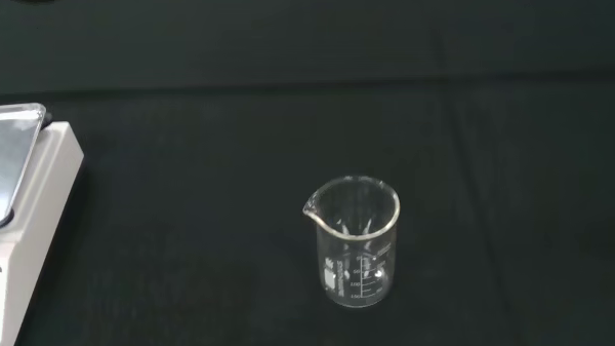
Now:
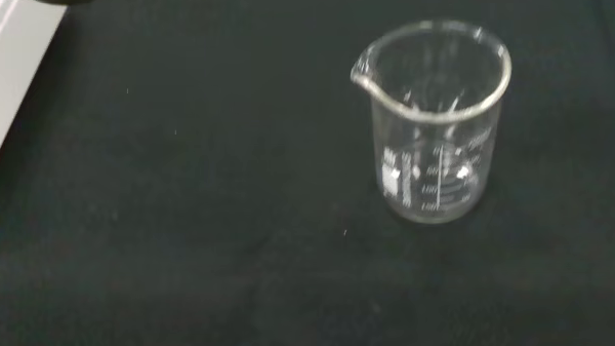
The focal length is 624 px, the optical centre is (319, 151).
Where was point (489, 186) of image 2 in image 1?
[395, 281]
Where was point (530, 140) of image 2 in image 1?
[421, 248]
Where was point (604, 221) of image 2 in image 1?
[468, 301]
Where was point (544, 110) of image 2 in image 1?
[429, 228]
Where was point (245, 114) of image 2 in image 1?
[224, 236]
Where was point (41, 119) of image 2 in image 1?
[70, 245]
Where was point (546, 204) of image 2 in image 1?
[432, 292]
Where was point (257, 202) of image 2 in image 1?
[237, 299]
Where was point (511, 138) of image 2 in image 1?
[409, 247]
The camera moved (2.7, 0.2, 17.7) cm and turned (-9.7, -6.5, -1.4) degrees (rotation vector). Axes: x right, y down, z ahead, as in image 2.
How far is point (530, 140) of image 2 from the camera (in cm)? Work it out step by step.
Match in image 1: (421, 248)
Lens distortion: small
Without the rotation = (421, 248) rotated by (9.7, 6.5, 1.4) degrees = (493, 146)
Parallax in x = 493 − 530 = -37 px
Pixels from centre = 493 − 319 = 174 px
Depth = (focal length × move right − pixels from centre × move ahead) ÷ parallax = (624 × 2.7 − 174 × 17.7) ÷ (-37) = (1684.8 − 3079.8) ÷ (-37) = -1395 ÷ (-37) = 37.7 cm
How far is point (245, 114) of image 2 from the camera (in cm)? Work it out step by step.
Match in image 1: (224, 236)
Lens distortion: small
Without the rotation = (224, 236) rotated by (9.7, 6.5, 1.4) degrees = (295, 128)
Parallax in x = 295 − 245 = 50 px
Pixels from centre = 295 − 319 = -24 px
Depth = (focal length × move right − pixels from centre × move ahead) ÷ parallax = (624 × 2.7 − (-24) × 17.7) ÷ 50 = (1684.8 − (-424.8)) ÷ 50 = 2109.6 ÷ 50 = 42.2 cm
